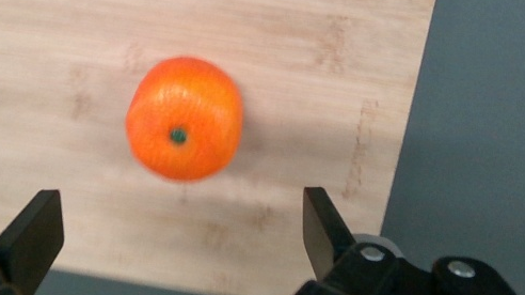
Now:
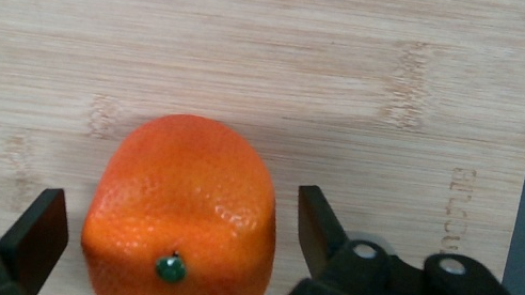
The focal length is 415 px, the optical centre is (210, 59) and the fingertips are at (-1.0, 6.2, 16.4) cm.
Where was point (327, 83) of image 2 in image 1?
[281, 41]
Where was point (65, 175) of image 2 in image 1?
[107, 98]
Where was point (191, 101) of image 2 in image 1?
[192, 49]
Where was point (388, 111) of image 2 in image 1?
[321, 62]
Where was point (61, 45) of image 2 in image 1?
[108, 11]
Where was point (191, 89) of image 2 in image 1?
[192, 42]
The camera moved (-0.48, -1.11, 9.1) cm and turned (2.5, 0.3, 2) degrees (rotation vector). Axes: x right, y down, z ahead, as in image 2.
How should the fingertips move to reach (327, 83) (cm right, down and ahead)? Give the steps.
In image 1: (281, 41)
Lens distortion: small
Corrected for the turn = (281, 41) rotated by (-2.5, -0.3, -2) degrees = (278, 57)
Shift in x = 278 - 327 = -49 px
Pixels from centre = 278 - 210 = 68 px
Depth = (focal length × move right - pixels from centre × move ahead) / shift = (415 × (-0.48) - 68 × 9.1) / (-49) = (-199.2 - 618.8) / (-49) = -818 / (-49) = 16.7 cm
Right of the camera = (x - centre x) × depth / focal length = (327 - 210) × 16.7 / 415 = 4.7 cm
Down from the camera = (y - centre y) × depth / focal length = (83 - 59) × 16.7 / 415 = 1.0 cm
Offset = (right, down, depth) - fingertips = (4.7, 1.0, 16.7) - (-1.0, 6.2, 16.4) = (5.7, -5.2, 0.3) cm
If I closed now, would that point be between the fingertips? no
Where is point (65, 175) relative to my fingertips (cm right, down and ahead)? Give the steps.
In image 1: (107, 98)
Lens distortion: small
Corrected for the turn = (107, 98) rotated by (-2.5, -0.3, -2) degrees = (106, 120)
Shift in y = 120 - 175 = -55 px
Pixels from centre = 120 - 59 = 61 px
Depth = (focal length × move down - pixels from centre × move ahead) / shift = (415 × (-1.11) - 61 × 9.1) / (-55) = (-460.65 - 555.1) / (-55) = -1015.75 / (-55) = 18.5 cm
Right of the camera = (x - centre x) × depth / focal length = (65 - 210) × 18.5 / 415 = -6.5 cm
Down from the camera = (y - centre y) × depth / focal length = (175 - 59) × 18.5 / 415 = 5.2 cm
Offset = (right, down, depth) - fingertips = (-6.5, 5.2, 18.5) - (-1.0, 6.2, 16.4) = (-5.5, -1.0, 2.1) cm
If I closed now, would that point be between the fingertips? no
